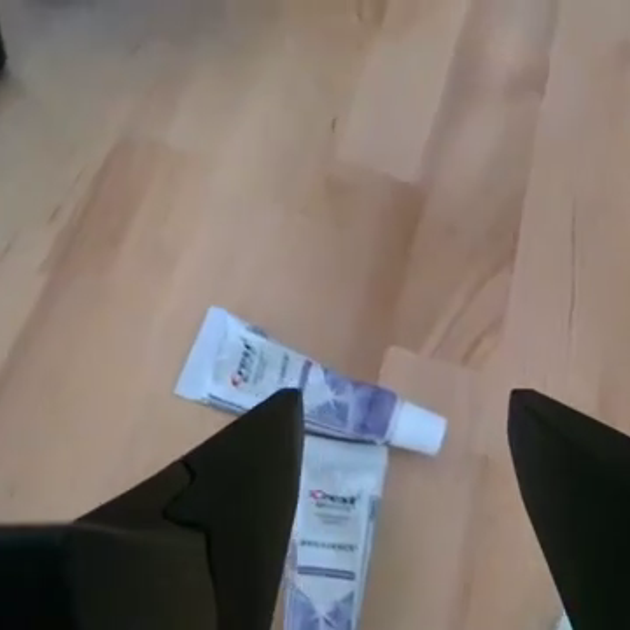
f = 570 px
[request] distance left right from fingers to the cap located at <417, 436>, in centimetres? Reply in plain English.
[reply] The left/right displacement of the cap located at <417, 436> relative to the tool tip is 1.1 cm right.
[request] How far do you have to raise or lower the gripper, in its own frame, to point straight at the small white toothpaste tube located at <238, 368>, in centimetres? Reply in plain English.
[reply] For the arm to point straight at the small white toothpaste tube located at <238, 368>, its up/down shift in the gripper frame is 3.5 cm down.
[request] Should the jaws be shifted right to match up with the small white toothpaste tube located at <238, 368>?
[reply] No
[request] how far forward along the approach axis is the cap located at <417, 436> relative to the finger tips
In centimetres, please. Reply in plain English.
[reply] Looking down the gripper's axis, the fingertips are behind the cap located at <417, 436> by 8.2 cm.
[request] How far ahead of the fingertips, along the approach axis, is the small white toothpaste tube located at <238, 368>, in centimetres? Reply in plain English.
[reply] Projected onto the approach axis, the distance from the fingertips to the small white toothpaste tube located at <238, 368> comes to 9.8 cm.
